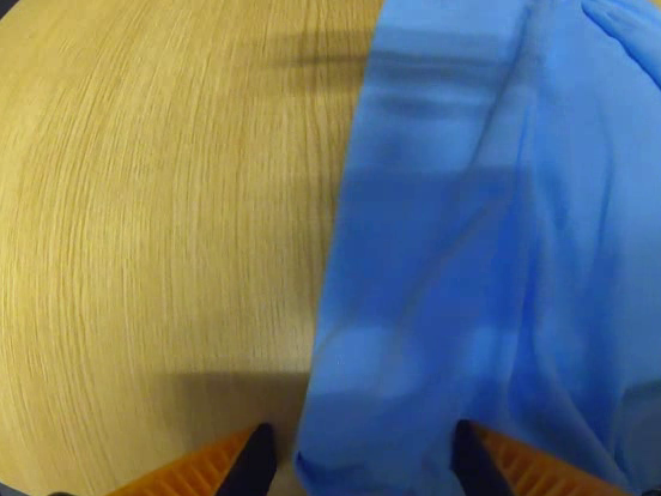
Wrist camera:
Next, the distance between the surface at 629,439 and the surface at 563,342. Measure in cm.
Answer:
6.8 cm or so.
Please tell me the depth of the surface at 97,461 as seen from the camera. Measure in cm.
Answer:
I'd say 12.7 cm.
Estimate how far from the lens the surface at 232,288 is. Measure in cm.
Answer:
Close to 14.1 cm.
